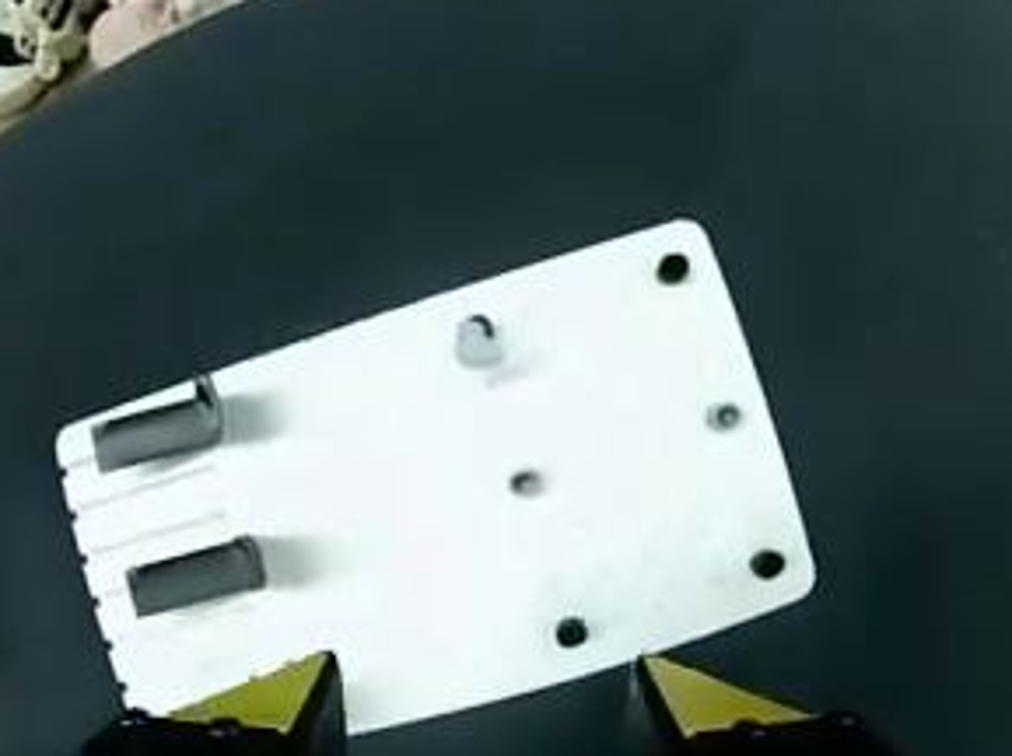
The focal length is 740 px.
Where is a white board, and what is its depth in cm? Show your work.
Pixel: (376, 460)
Edges: (372, 319), (492, 703)
Size in pixels = √((492 - 372)² + (703 - 319)²) = 402 px
Physical size ≈ 16.1 cm
Distance from the camera = focal length · physical size / size in pixels = 740 · 16.1 / 402 = 29.6 cm
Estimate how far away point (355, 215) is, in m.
0.31
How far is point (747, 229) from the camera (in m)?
0.29
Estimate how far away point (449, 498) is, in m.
0.28
